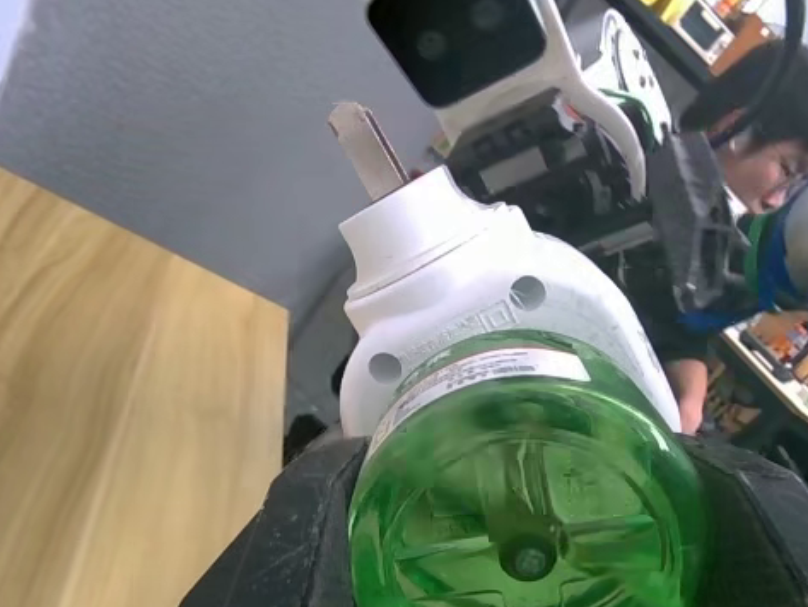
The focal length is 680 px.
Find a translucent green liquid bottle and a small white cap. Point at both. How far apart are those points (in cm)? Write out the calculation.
Translucent green liquid bottle: pixel (526, 506), depth: about 8.2 cm
Small white cap: pixel (421, 221), depth: about 12.0 cm
Gap across the image: about 4.7 cm
Depth gap = 12.0 - 8.2 = 3.8 cm
Distance = sqrt(gap across the image^2 + depth gap^2) = sqrt(4.7^2 + 3.8^2) = 6.0 cm
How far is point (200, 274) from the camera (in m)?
0.568
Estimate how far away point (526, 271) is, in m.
0.116
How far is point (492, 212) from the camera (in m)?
0.124
